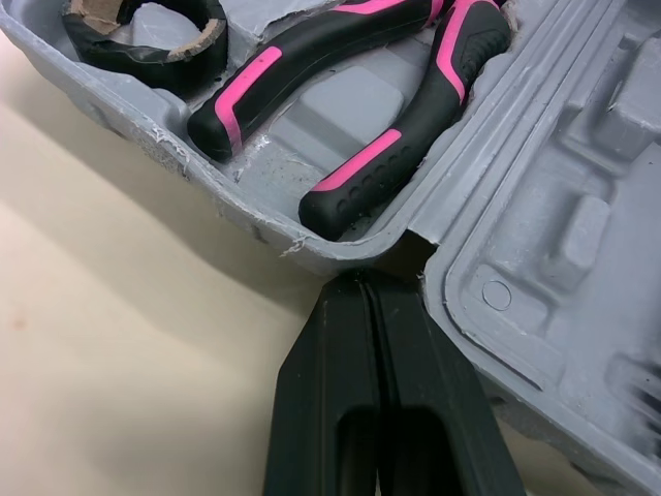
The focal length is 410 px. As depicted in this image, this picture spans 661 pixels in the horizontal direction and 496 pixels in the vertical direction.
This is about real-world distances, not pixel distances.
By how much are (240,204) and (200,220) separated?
1.01 inches

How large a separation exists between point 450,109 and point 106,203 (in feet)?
0.315

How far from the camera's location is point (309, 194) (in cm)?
9.3

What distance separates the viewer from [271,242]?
0.089 meters

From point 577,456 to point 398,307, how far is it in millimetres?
44

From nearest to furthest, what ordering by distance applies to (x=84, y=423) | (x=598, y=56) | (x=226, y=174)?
(x=84, y=423) → (x=226, y=174) → (x=598, y=56)

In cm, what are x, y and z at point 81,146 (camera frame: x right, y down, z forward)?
(-6.9, -2.8, 11.4)

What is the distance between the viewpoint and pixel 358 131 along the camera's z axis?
0.112 m

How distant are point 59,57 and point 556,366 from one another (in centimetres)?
13.3

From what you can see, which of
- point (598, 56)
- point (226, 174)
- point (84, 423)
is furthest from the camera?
point (598, 56)

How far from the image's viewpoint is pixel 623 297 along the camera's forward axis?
98 millimetres

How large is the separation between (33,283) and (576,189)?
14.2cm

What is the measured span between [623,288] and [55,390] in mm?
134

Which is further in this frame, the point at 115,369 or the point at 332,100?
the point at 332,100

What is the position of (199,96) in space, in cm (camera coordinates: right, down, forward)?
(-3.7, -4.3, 11.8)

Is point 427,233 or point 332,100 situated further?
point 332,100

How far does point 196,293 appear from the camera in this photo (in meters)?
0.098

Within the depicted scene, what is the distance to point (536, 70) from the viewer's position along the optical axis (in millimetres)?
122

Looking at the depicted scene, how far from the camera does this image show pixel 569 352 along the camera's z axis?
9.1 centimetres

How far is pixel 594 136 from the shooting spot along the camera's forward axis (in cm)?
11.8

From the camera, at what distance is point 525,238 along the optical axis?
0.101 meters

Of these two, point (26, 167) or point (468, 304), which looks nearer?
point (468, 304)

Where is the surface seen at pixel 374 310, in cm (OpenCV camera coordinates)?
(0.9, 1.2, 7.6)
